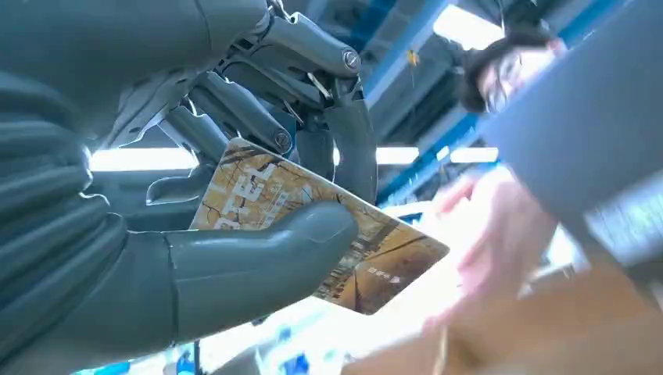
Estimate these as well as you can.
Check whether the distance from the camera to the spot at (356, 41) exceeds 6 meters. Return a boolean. False
